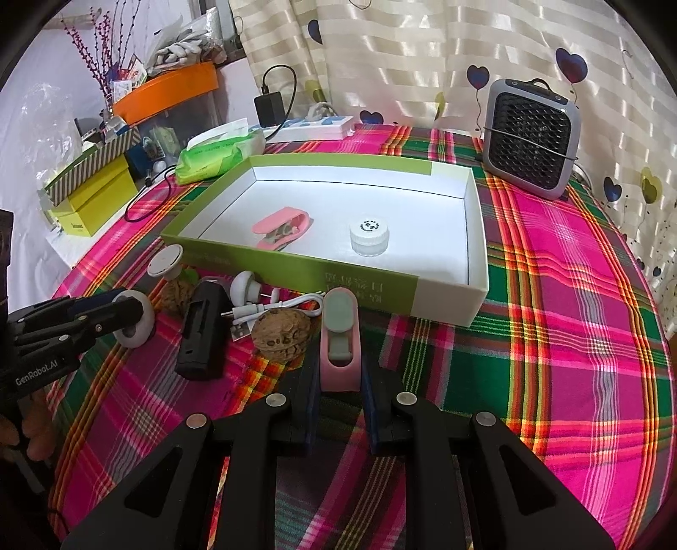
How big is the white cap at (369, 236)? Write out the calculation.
Physical size ≈ 2.9 cm
Edge pixels: (369, 216), (369, 256)
Apparent size = 256 - 216 = 40 px
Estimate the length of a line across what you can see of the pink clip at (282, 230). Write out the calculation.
Physical size ≈ 2.6 cm
Edge pixels: (272, 213), (289, 242)
Apparent size = √((289 - 272)² + (242 - 213)²) = 34 px
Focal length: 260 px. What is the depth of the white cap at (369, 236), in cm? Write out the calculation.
Distance from the camera = focal length · physical size / apparent size = 260 · 2.9 / 40 = 18.9 cm
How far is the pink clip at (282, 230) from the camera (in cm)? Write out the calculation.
Distance from the camera = focal length · physical size / apparent size = 260 · 2.6 / 34 = 19.9 cm
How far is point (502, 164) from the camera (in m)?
0.241
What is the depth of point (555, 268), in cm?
15.9
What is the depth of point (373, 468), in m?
0.098
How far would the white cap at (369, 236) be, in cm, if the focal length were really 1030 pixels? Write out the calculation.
Distance from the camera = focal length · physical size / apparent size = 1030 · 2.9 / 40 = 74.7 cm
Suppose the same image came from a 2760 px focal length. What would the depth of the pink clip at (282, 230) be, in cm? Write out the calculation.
Distance from the camera = focal length · physical size / apparent size = 2760 · 2.6 / 34 = 211.1 cm
